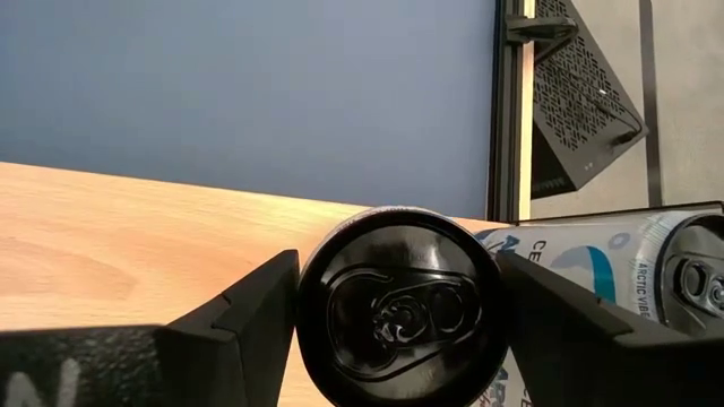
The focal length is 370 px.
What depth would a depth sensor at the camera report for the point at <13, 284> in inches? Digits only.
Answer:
7.6
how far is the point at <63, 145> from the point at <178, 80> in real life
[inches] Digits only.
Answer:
3.5
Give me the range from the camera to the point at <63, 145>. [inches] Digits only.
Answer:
9.9
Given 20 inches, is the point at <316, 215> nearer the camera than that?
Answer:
Yes
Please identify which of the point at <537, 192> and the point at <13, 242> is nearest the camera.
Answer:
point at <13, 242>
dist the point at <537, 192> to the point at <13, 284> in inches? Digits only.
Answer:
29.8
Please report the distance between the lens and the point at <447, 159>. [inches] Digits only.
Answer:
13.0
